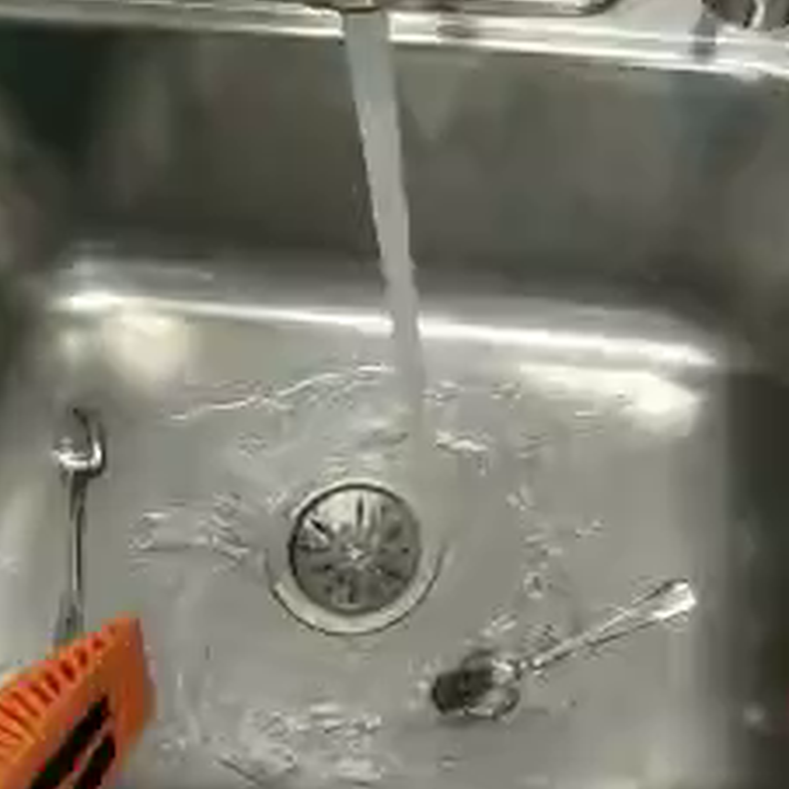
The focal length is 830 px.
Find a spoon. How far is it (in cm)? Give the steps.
Location: (487, 679)
Endpoints: (435, 701), (691, 609)
Apparent size = sqrt((691 - 435)^2 + (701 - 609)^2) = 272 px
Physical size: about 16.5 cm
Depth = focal length * physical size / apparent size = 830 * 16.5 / 272 = 50.3 cm
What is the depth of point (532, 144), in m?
0.45
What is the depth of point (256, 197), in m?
0.51
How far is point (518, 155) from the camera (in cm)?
45.4
